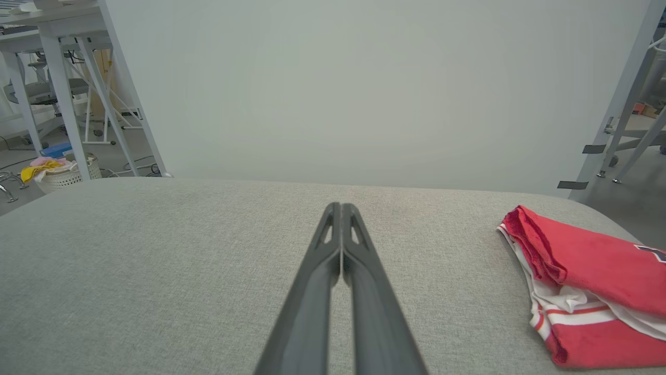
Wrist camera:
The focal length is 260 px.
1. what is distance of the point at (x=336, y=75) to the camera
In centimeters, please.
About 59.6 cm.
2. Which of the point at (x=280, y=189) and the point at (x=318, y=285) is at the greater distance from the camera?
The point at (x=280, y=189).
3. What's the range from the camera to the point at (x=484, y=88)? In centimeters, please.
About 54.5 cm.
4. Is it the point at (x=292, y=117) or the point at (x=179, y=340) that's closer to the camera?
The point at (x=179, y=340).
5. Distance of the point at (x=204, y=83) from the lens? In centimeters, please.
About 67.8 cm.
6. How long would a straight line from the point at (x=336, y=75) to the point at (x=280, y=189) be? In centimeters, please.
About 31.2 cm.
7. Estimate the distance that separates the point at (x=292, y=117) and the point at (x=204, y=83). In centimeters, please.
About 25.7 cm.
